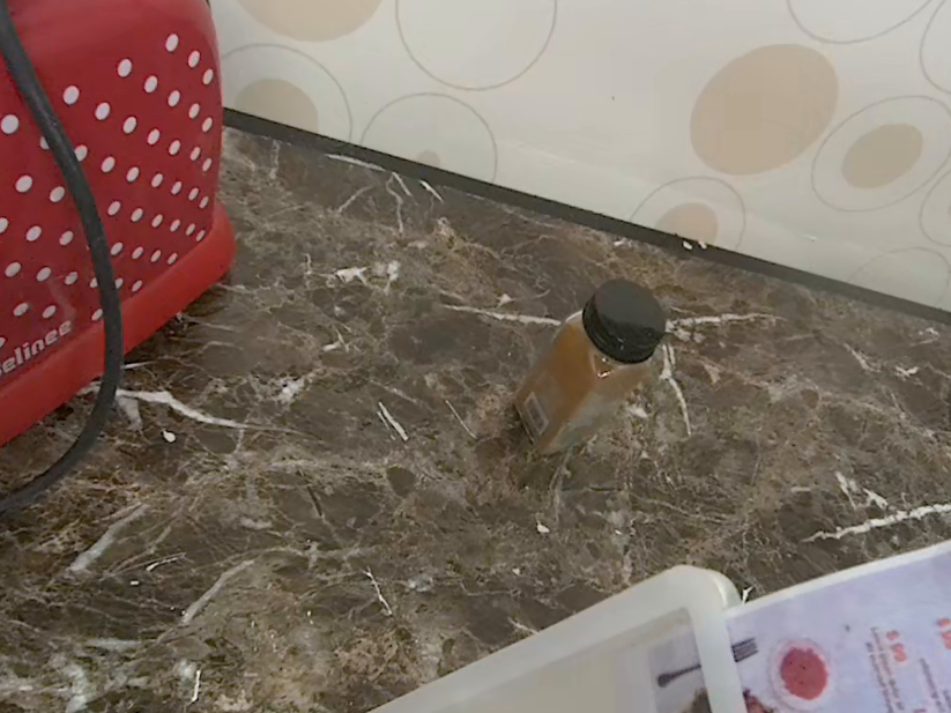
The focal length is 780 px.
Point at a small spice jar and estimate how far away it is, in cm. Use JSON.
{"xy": [599, 362], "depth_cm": 40.7}
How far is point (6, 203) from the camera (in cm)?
27.3
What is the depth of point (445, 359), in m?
0.481
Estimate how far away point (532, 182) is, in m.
0.614
